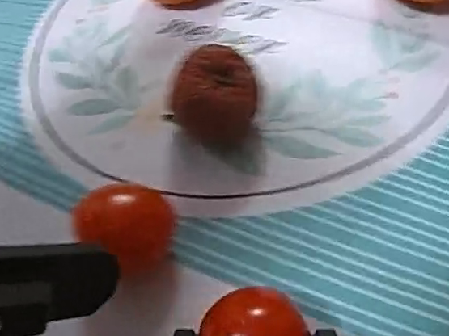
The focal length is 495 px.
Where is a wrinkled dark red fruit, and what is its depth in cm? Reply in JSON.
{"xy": [214, 96], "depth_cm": 14.6}
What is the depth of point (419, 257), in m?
0.138
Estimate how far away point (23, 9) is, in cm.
22.5
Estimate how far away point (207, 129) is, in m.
0.148
